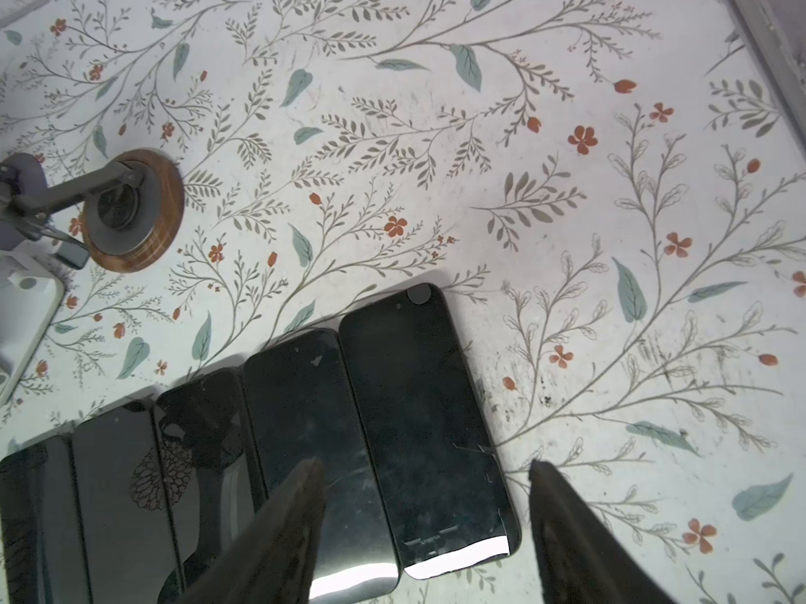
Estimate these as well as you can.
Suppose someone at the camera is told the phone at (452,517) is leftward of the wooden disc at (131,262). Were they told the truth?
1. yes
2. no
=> 2
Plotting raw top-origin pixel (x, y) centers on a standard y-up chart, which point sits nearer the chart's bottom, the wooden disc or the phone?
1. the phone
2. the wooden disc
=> 2
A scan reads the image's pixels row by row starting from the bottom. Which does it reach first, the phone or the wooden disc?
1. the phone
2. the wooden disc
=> 1
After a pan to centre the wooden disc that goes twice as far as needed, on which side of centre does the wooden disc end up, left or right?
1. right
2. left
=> 1
